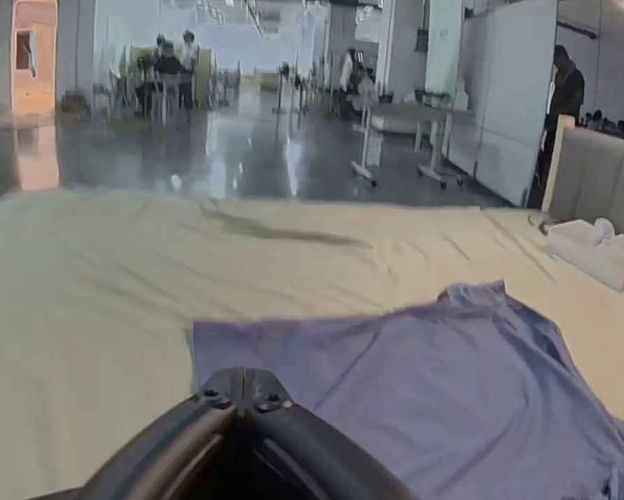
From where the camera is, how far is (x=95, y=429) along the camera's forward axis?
0.39 metres

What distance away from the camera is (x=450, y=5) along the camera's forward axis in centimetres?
371.0

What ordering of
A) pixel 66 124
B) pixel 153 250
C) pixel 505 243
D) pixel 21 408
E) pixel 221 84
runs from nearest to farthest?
pixel 21 408
pixel 153 250
pixel 505 243
pixel 66 124
pixel 221 84

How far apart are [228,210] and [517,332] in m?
0.80

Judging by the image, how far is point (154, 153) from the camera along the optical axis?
385.6 centimetres

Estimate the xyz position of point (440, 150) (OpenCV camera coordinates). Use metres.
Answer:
(1.406, -1.034, 4.081)

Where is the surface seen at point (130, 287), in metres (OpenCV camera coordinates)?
(-0.331, 0.075, 0.684)

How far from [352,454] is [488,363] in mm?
620

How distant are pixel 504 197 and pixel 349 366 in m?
3.24

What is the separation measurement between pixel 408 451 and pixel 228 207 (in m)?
0.87

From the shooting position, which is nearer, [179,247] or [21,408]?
[21,408]

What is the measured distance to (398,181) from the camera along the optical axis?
3.65 m

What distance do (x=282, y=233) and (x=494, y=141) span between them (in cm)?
321.6

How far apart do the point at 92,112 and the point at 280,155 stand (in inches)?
153.11

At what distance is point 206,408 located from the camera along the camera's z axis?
0.09 metres

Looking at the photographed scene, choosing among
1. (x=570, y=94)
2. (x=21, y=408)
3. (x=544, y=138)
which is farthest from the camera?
(x=570, y=94)

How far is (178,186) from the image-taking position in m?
2.93

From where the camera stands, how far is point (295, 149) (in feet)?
15.09

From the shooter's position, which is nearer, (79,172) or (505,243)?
(505,243)

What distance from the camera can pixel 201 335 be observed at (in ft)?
1.93

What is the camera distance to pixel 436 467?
1.360ft

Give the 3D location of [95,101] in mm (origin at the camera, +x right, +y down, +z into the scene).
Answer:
(-3656, -2473, 5750)

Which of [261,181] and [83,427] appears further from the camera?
[261,181]
